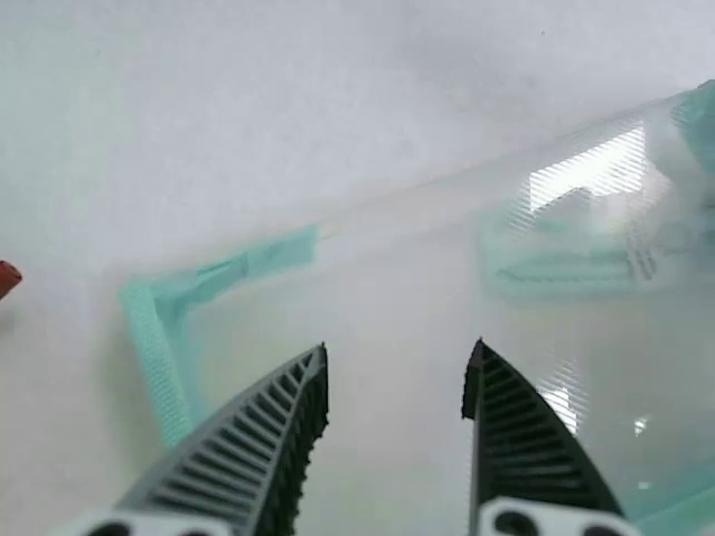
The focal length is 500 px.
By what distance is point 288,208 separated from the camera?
0.19 meters

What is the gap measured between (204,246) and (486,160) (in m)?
0.11

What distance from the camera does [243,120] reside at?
197 millimetres

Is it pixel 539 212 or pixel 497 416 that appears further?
pixel 539 212

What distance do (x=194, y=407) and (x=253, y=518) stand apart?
10.3 centimetres

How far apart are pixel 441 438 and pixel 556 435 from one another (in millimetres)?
81

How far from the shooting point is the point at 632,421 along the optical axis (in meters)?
0.18

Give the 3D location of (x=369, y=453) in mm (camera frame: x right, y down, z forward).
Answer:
(4, 61, 165)

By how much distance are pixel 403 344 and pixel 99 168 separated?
13.1cm

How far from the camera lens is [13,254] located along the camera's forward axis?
18.4cm

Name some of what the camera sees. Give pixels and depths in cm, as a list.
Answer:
- pouch (447, 290): 18.1 cm

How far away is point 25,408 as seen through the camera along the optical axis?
0.17 m

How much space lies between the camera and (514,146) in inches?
7.73

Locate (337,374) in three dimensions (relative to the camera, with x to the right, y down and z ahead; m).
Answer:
(-0.007, 0.037, 0.173)

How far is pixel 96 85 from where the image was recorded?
7.91 inches

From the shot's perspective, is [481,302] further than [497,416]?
Yes

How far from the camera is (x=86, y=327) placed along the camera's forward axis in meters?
0.18
